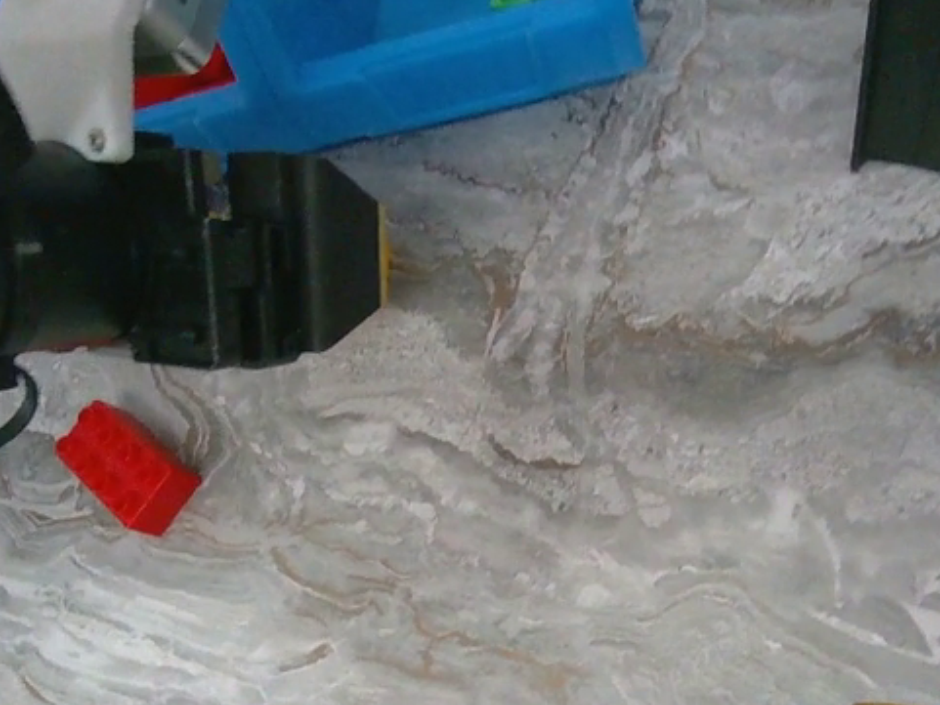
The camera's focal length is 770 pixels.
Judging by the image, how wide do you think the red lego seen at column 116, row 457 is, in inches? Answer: 1.4 in
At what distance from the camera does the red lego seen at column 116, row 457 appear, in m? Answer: 0.330 m
